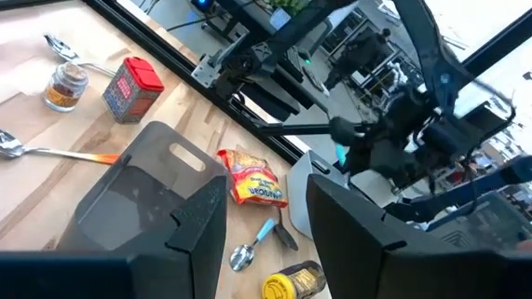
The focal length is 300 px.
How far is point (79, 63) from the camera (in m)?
0.490
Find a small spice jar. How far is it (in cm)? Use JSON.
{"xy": [67, 84], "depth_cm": 38.3}
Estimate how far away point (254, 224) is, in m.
0.520
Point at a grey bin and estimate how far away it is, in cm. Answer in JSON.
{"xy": [148, 183], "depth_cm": 42.0}
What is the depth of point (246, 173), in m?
0.544
